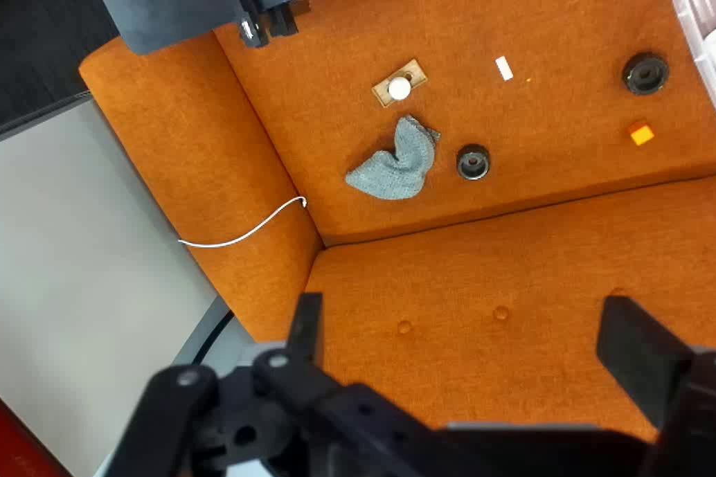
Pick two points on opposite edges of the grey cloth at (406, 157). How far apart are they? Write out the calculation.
Real size ≈ 16.5 cm
Edges: (371, 194), (433, 130)
Size in the image = √((433 − 371)² + (194 − 130)²) = 89 px
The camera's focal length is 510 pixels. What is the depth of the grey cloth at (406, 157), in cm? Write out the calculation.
Depth = focal length × real size / size in the image = 510 × 16.5 / 89 = 94.6 cm
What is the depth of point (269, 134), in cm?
102.5
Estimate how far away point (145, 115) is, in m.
0.871
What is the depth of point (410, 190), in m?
0.940
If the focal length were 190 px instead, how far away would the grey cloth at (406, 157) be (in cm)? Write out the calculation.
Depth = focal length × real size / size in the image = 190 × 16.5 / 89 = 35.2 cm
